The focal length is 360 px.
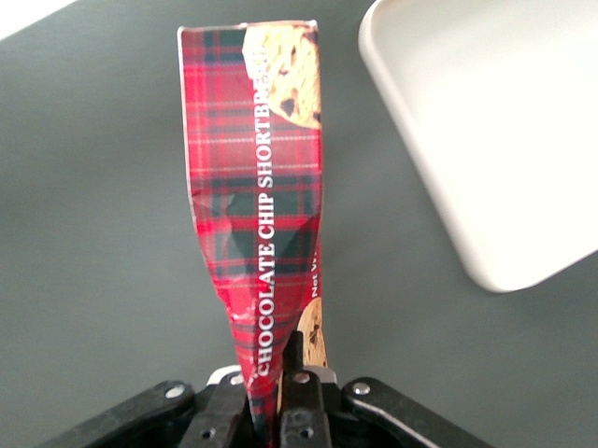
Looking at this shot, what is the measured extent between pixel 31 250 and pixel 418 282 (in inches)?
11.49

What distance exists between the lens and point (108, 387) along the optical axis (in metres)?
0.276

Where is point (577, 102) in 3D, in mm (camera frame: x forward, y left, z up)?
(275, -210, 97)

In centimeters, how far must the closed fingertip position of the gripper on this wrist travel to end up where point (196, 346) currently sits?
13.9

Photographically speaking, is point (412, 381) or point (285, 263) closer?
point (285, 263)

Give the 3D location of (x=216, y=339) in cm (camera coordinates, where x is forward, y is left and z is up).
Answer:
(27.9, 6.6, -8.5)

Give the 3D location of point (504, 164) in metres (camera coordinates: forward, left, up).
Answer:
(0.276, -0.155, 0.049)

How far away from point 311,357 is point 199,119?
0.127 metres

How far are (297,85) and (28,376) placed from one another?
31.6 centimetres

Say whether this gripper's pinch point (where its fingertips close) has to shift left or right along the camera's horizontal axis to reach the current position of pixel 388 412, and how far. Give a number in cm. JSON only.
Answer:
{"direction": "right", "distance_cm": 3.5}

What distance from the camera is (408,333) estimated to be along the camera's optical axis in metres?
0.282

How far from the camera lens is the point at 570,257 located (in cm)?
28.3

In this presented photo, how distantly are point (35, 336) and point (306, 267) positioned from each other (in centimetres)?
28.1

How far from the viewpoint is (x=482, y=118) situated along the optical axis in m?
0.272

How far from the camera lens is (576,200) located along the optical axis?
279mm

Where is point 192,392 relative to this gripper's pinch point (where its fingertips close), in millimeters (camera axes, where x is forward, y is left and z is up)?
(-53, 21, 2)

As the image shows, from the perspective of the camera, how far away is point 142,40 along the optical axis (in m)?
0.260

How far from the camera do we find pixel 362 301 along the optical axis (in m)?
0.279

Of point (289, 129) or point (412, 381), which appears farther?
point (412, 381)

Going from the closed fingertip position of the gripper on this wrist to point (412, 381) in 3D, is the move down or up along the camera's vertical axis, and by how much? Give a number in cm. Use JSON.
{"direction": "down", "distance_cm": 6.8}

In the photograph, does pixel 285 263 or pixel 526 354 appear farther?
pixel 526 354

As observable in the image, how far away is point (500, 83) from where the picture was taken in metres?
0.271

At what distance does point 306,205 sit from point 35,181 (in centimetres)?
26.7

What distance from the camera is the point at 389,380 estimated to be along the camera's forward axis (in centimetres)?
28.4

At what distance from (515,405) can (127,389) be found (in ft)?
1.001
